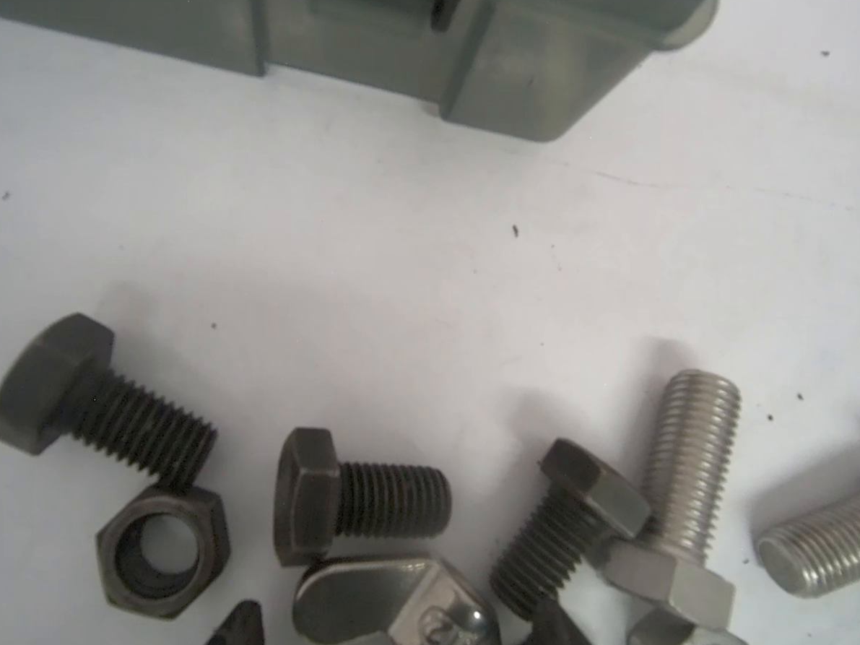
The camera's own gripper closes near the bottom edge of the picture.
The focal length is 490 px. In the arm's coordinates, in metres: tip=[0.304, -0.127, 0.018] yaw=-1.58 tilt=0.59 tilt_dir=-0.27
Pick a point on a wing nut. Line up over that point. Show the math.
Wing nut: pixel (433, 635)
Where the gripper would land: (395, 635)
Error right in the picture ≈ 0.006 m
Error up in the picture ≈ 0.001 m
Picture right, in the arm's axes = (cos(yaw), sin(yaw)) = (cos(-1.58), sin(-1.58)) = (-0.009, -1.000)
Picture up, in the arm's axes = (-sin(yaw), cos(yaw)) = (1.000, -0.009)
Move = error right × picture right + error up × picture up = 0.006 × (-0.009, -1.000) + 0.001 × (1.000, -0.009) = (0.001, -0.006) m
New position = tip + move = (0.304, -0.127) + (0.001, -0.006) = (0.305, -0.133) m
Length of the move = √(0.001² + (-0.006)²) = 0.006 m
Already lined up (within 0.02 m)? 0.006 < 0.02, so yes
